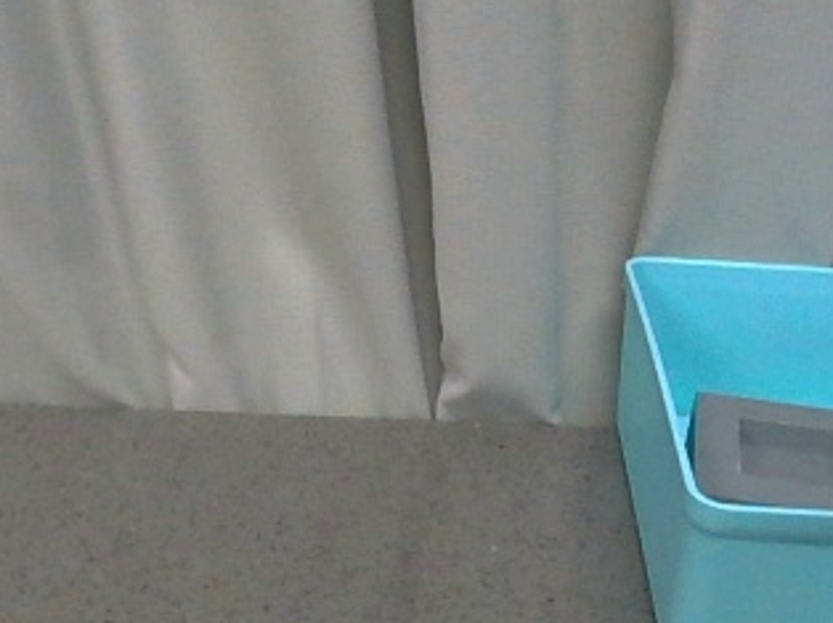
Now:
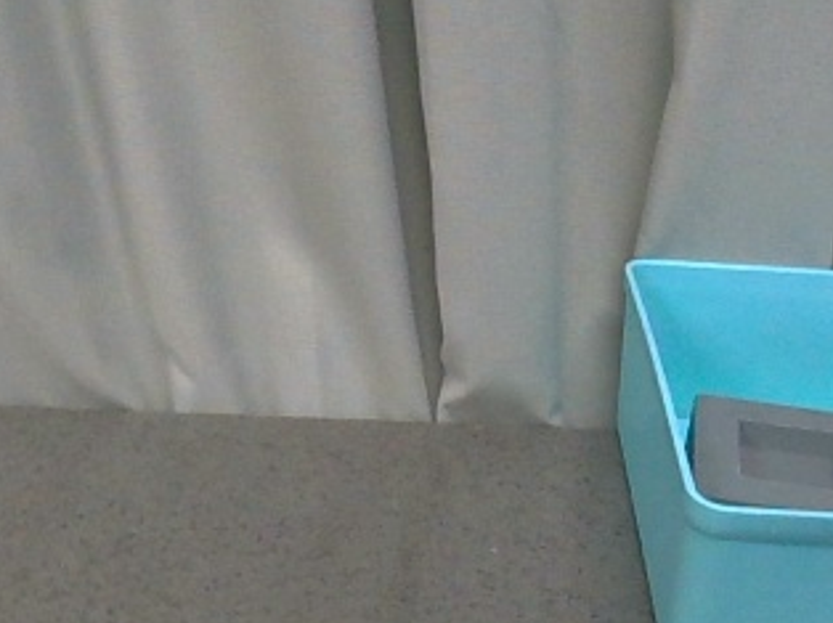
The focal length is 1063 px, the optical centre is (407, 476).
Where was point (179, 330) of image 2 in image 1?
[177, 327]
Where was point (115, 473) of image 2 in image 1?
[113, 471]
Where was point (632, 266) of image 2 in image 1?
[632, 264]
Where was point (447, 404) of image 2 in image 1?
[446, 402]
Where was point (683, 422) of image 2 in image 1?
[683, 420]
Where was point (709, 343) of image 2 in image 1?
[709, 341]
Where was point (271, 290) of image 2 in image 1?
[270, 288]
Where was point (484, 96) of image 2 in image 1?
[483, 93]
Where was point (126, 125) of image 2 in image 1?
[124, 123]
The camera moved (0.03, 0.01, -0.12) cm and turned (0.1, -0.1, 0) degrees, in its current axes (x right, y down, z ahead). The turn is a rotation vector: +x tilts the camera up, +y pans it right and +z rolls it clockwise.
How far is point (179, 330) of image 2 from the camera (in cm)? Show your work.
Same point in image 1: (177, 327)
Lens distortion: small
With the camera's turn undone = (177, 327) rotated by (-0.1, 0.1, 0) degrees = (179, 329)
Disparity in y = 329 - 330 = -1 px, too small to triangulate
Depth ≈ 62.0 cm
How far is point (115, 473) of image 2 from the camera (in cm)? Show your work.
Same point in image 1: (113, 471)
Lens distortion: small
With the camera's turn undone = (113, 471) rotated by (-0.1, 0.1, 0) degrees = (115, 473)
Disparity in x = 115 - 115 = 0 px, too small to triangulate
Depth ≈ 59.6 cm
